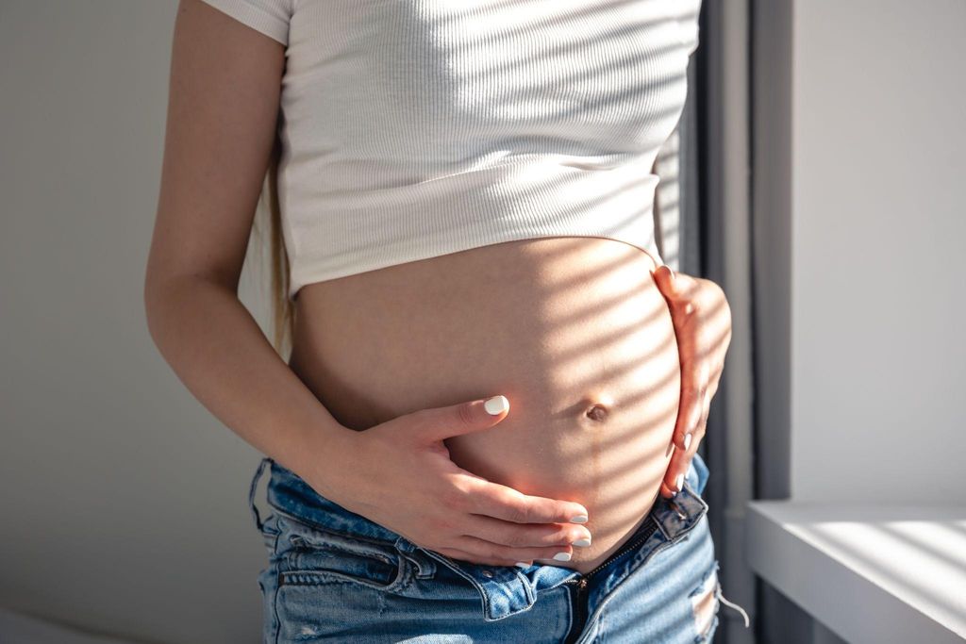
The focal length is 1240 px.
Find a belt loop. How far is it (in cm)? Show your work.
Pixel: (254, 487)
Edges: (255, 525), (264, 456)
Apparent size = √((264 − 255)² + (525 − 456)²) = 70 px
Actual size ≈ 5.0 cm
Depth = focal length × actual size / apparent size = 1240 × 5.0 / 70 = 88.6 cm
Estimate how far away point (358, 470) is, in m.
0.77
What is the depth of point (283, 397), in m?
0.80
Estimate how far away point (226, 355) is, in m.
0.82
